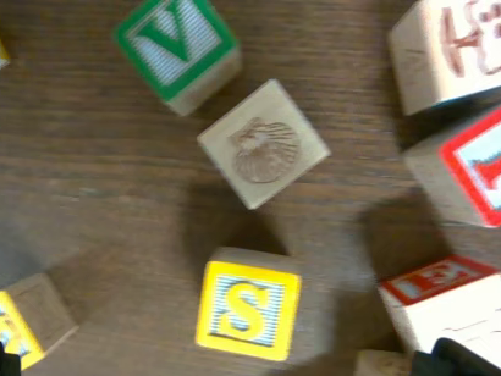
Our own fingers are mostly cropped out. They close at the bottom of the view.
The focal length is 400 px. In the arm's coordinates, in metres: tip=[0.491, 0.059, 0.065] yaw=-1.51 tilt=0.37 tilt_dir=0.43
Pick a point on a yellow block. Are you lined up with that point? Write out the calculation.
Yellow block: pixel (249, 293)
Spot straight below the gripper: (210, 309)
Gap right in the image: about 0.013 m
Gap up in the image: about 0.006 m
Image right, in the arm's axes = (cos(yaw), sin(yaw)) = (cos(-1.51), sin(-1.51)) = (0.061, -0.998)
Image up, in the arm's axes = (-sin(yaw), cos(yaw)) = (0.998, 0.061)
Move = gap right * image right + gap up * image up = 0.013 * (0.061, -0.998) + 0.006 * (0.998, 0.061) = (0.007, -0.013) m
Target = tip + move = (0.491, 0.059) + (0.007, -0.013) = (0.498, 0.046) m
Length of the move = sqrt(0.007^2 + (-0.013)^2) = 0.015 m
Lined up (within 0.02 m)? 0.015 < 0.02, so yes
